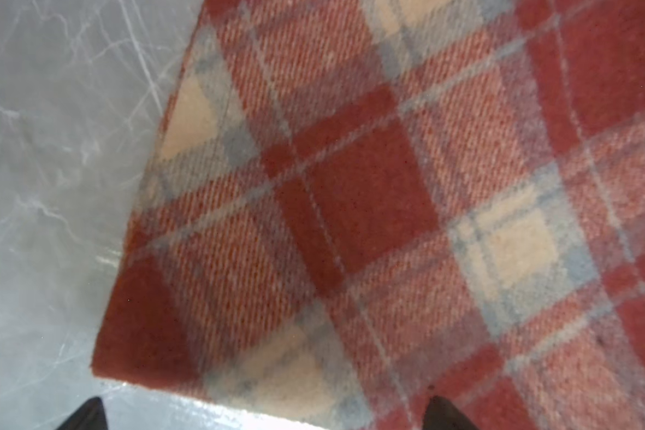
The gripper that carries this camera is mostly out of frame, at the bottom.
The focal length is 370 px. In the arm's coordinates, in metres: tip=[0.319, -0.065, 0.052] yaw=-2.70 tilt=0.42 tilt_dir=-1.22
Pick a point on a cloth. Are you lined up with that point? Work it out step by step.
Cloth: pixel (472, 194)
Going straight down, the gripper lands at: (260, 359)
Gap right in the image ~ 0.071 m
Gap up in the image ~ 0.054 m
Image right, in the arm's axes = (cos(yaw), sin(yaw)) = (cos(-2.70), sin(-2.70)) = (-0.904, -0.427)
Image up, in the arm's axes = (-sin(yaw), cos(yaw)) = (0.427, -0.904)
Move = gap right * image right + gap up * image up = 0.071 * (-0.904, -0.427) + 0.054 * (0.427, -0.904) = (-0.041, -0.079) m
Goal = tip + move = (0.319, -0.065) + (-0.041, -0.079) = (0.278, -0.144) m
Distance to move = sqrt((-0.041)**2 + (-0.079)**2) = 0.089 m
Lined up (within 0.02 m)? 0.089 >= 0.02, so no
